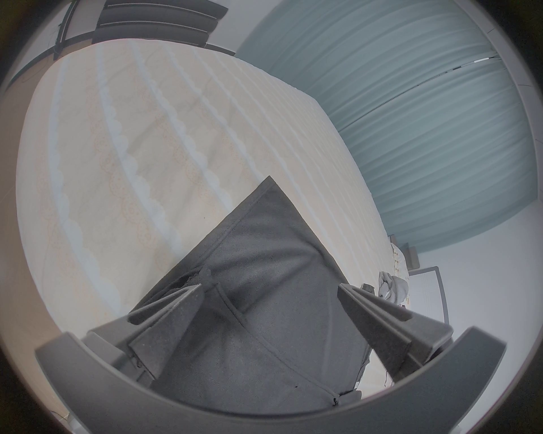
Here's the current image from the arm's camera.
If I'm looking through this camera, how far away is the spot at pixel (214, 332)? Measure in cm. Approx. 11.1cm.
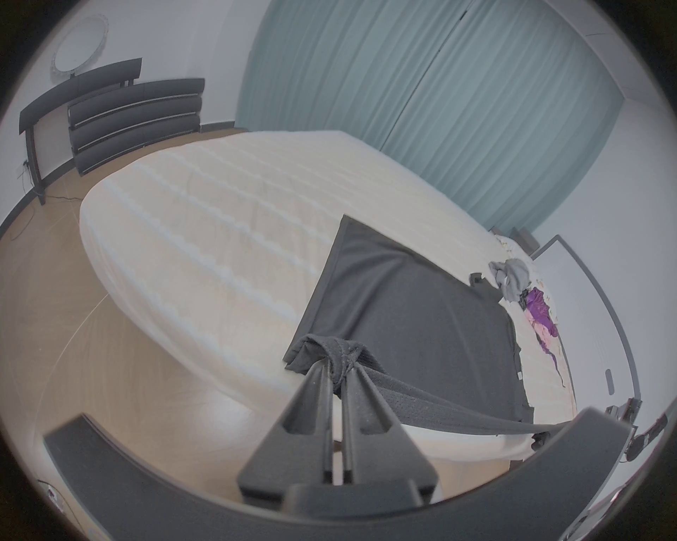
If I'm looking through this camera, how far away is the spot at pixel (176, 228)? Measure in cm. Approx. 20.0cm.
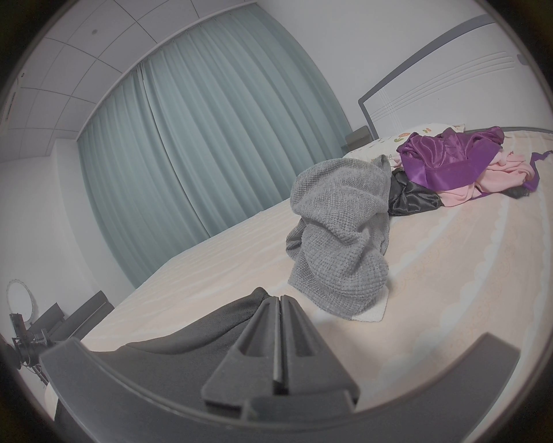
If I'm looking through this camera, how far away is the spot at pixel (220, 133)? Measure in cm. Approx. 118.1cm.
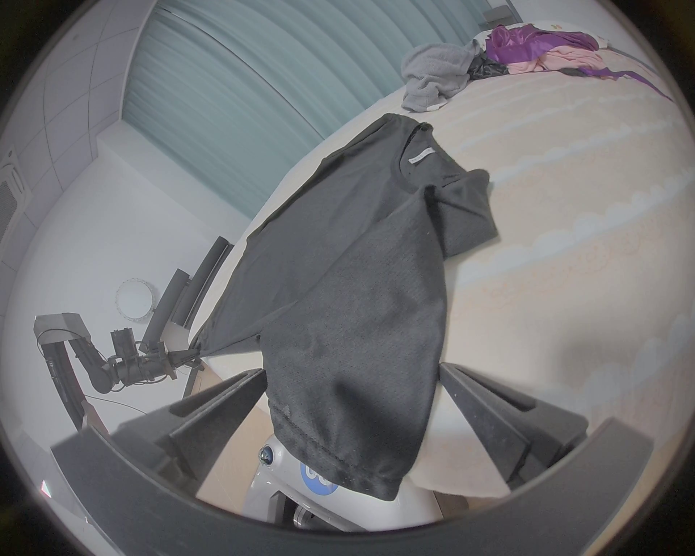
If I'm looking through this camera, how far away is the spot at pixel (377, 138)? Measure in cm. Approx. 31.2cm.
